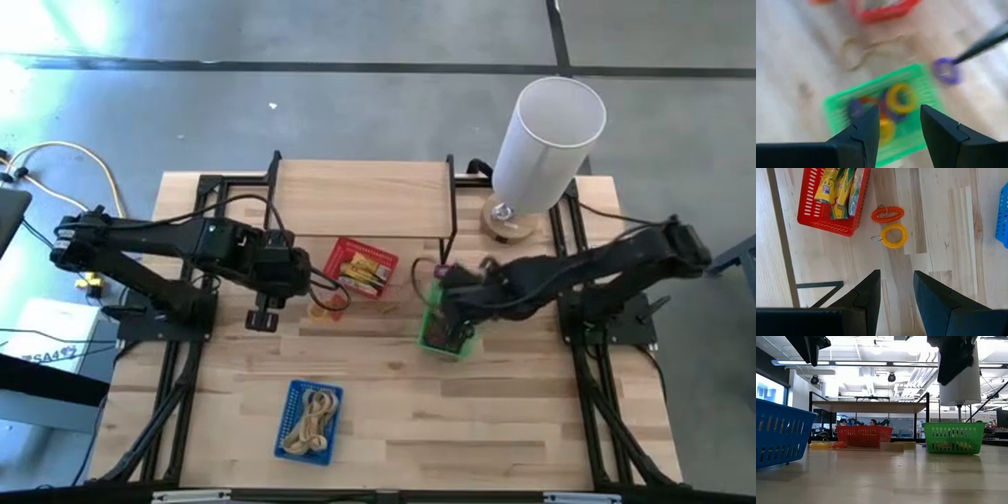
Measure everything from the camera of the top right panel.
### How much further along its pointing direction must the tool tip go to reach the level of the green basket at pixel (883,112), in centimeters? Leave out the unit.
12.9

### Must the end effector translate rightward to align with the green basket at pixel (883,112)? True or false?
false

